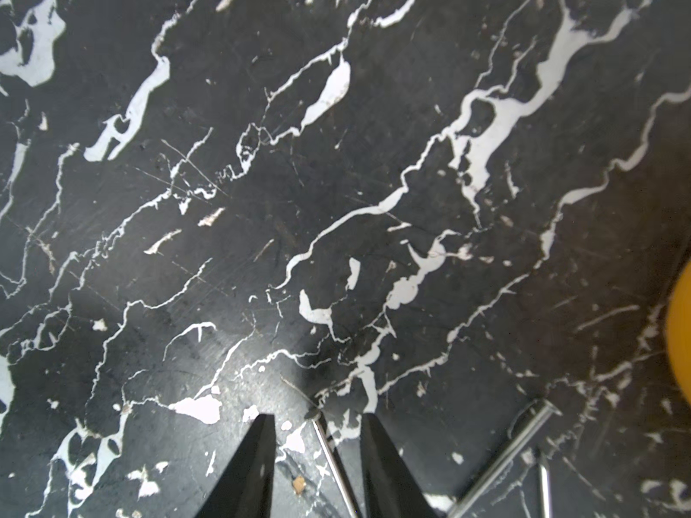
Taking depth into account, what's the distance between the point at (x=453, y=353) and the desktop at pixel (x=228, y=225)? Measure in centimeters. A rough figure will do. 10 centimeters
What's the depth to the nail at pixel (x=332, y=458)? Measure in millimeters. 116 millimeters
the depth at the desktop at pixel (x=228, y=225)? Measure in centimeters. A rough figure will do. 12 centimeters
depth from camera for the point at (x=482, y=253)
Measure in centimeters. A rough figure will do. 11 centimeters
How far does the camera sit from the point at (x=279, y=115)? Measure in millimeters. 116 millimeters
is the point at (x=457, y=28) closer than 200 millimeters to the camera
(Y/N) Y
